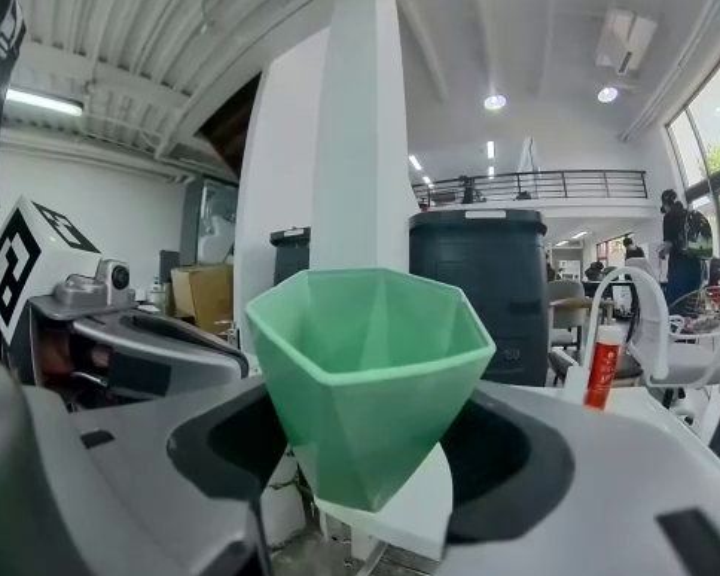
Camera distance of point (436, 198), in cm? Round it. about 530 cm
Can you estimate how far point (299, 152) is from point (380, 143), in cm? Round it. about 115 cm
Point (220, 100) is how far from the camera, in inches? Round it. about 55 in
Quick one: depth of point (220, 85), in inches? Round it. about 49 in
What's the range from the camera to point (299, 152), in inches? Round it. about 54 in
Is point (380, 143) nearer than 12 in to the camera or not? no
